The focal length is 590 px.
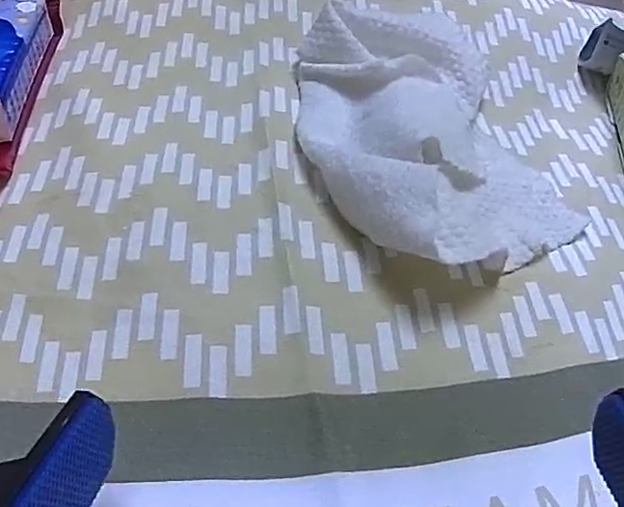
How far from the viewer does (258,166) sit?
211 millimetres

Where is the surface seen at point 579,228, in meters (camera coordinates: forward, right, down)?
(0.210, 0.101, -0.009)

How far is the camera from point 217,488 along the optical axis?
135 millimetres

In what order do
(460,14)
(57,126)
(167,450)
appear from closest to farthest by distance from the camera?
(167,450), (57,126), (460,14)

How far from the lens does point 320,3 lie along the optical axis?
271 millimetres

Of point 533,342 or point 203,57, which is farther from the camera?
point 203,57

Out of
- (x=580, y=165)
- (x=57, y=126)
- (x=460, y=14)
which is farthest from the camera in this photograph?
(x=460, y=14)

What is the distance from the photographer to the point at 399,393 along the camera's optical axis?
15.8cm

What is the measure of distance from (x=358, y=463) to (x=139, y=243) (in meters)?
0.094

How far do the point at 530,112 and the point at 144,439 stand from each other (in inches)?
8.71

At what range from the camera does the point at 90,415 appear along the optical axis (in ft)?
0.334

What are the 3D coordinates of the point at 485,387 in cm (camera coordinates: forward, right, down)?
(16.2, 4.9, 3.9)

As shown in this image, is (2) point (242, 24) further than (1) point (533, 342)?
Yes

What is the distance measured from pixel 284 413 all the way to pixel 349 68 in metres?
0.145

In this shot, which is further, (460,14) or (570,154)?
(460,14)

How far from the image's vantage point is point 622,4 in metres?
1.885

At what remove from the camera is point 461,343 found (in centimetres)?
17.1

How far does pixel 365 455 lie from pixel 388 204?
0.246 ft

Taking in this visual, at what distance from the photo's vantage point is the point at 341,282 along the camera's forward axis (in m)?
0.181

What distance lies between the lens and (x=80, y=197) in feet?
0.629

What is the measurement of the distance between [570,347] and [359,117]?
0.117 m

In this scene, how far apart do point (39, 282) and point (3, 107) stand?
0.070 m

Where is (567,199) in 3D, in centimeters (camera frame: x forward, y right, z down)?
(22.0, 10.1, -2.1)
